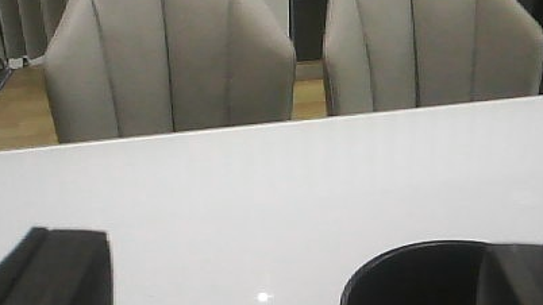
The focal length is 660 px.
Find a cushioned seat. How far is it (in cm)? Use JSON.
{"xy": [166, 46], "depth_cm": 127.2}
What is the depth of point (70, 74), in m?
1.135
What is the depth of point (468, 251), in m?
0.477
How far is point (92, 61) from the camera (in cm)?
117.5
